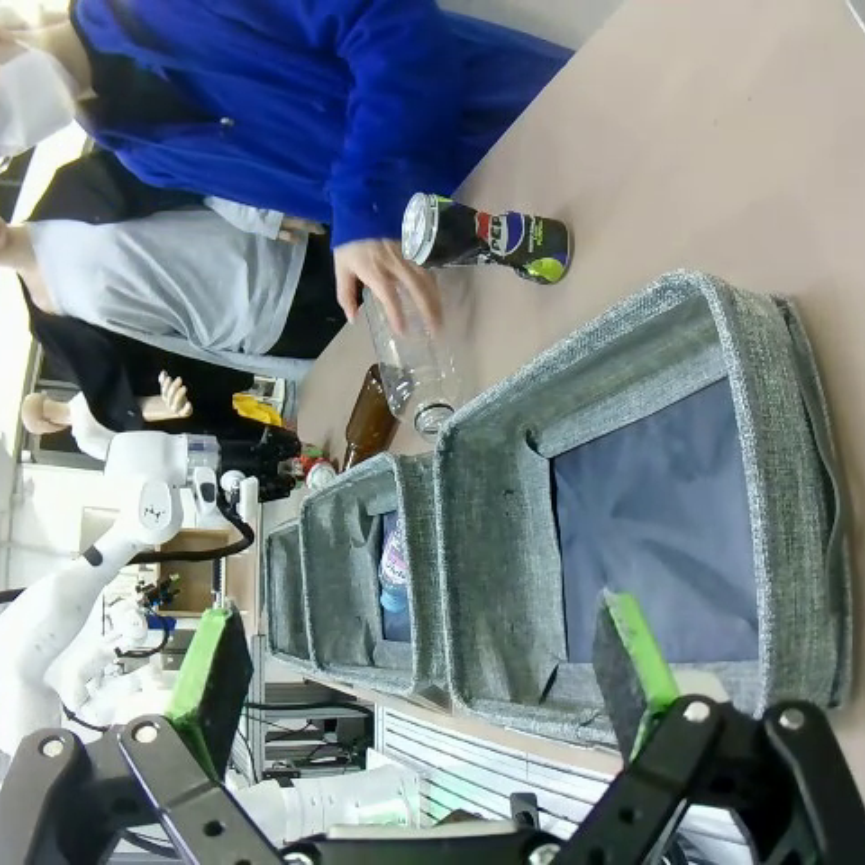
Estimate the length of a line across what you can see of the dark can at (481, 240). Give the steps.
True size ≈ 13.9 cm
Endpoints: (402, 225), (570, 258)
Size in the image = sqrt((570 - 402)^2 + (258 - 225)^2) = 171 px
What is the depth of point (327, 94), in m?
0.656
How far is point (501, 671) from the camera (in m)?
0.471
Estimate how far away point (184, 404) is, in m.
1.140
